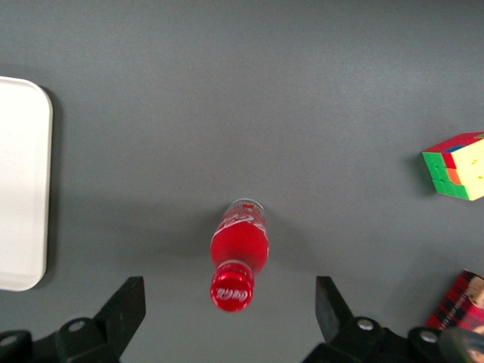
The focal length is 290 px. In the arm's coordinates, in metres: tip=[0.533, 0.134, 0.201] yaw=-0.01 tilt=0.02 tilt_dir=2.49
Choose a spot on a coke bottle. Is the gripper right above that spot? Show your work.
Coke bottle: at (239, 246)
Going straight down, the gripper lands at: (236, 233)
Error right in the image: about 0.003 m
Error up in the image: about -0.007 m
Image right, in the arm's axes = (cos(yaw), sin(yaw)) = (cos(-0.01), sin(-0.01)) = (1.000, -0.010)
Image up, in the arm's axes = (-sin(yaw), cos(yaw)) = (0.010, 1.000)
Move = error right * image right + error up * image up = 0.003 * (1.000, -0.010) + (-0.007) * (0.010, 1.000) = (0.003, -0.007) m
Target = tip + move = (0.533, 0.134) + (0.003, -0.007) = (0.536, 0.127) m
Distance to move = sqrt(0.003^2 + (-0.007)^2) = 0.008 m
Lined up (within 0.02 m)? 0.008 < 0.02, so yes
